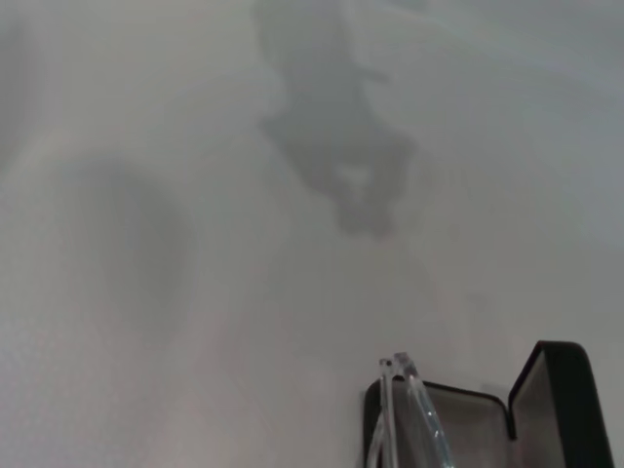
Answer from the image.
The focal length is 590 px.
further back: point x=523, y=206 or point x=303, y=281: point x=523, y=206
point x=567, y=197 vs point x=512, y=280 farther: point x=567, y=197
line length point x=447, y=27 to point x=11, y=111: 30 cm
